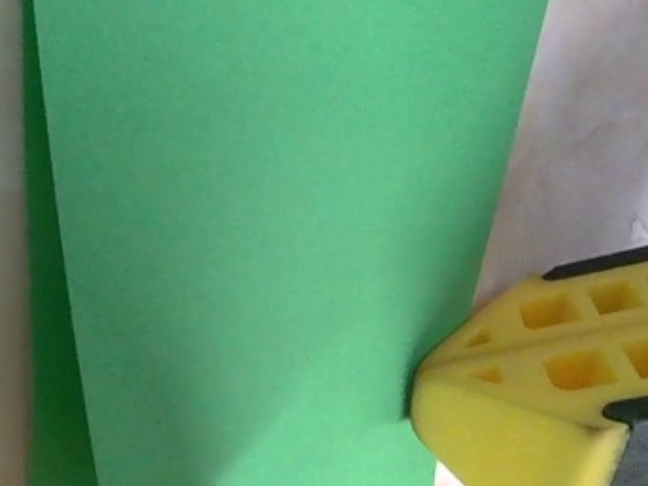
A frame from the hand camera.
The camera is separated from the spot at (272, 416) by 4.6in.
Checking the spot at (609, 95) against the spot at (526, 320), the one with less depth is the spot at (526, 320).
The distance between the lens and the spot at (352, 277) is 4.8in.
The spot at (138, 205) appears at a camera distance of 3.5in.
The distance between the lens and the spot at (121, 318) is 3.5in.
